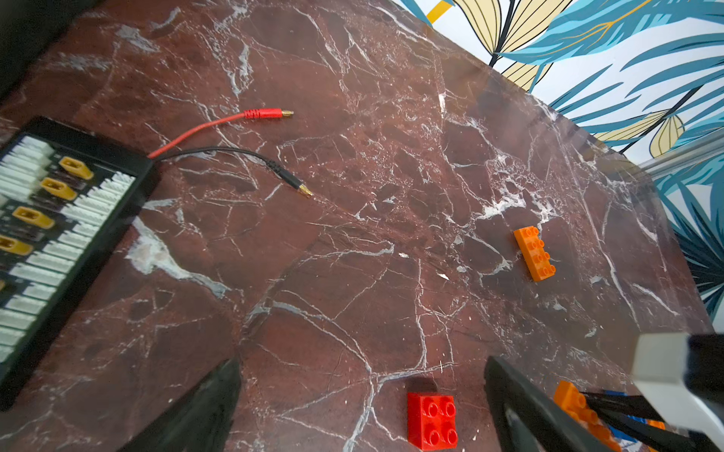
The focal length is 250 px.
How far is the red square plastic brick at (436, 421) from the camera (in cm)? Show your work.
True size ≈ 3.6 cm
Opposite edges: (408, 422), (455, 421)
Size in pixels = sqrt((455 - 408)^2 + (422 - 421)^2) = 47 px
Distance = focal length * true size / size in pixels = 250 * 3.6 / 47 = 19.1 cm
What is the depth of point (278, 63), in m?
0.271
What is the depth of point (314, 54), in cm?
29.8
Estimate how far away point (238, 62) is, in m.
0.251
